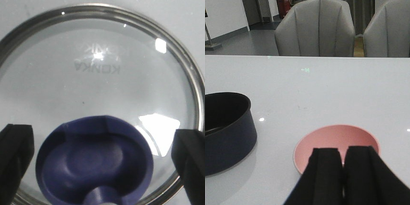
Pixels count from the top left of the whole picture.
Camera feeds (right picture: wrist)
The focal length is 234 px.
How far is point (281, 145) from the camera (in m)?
0.481
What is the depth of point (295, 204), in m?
0.075
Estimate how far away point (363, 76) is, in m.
0.753
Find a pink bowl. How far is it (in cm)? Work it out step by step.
Location: (339, 137)
Opposite edges: (293, 154), (372, 135)
Size in pixels = sqrt((372 - 293)**2 + (154 - 135)**2) = 81 px
Real size ~ 13.6 cm
Depth = focal length * real size / size in pixels = 234 * 13.6 / 81 = 39.3 cm
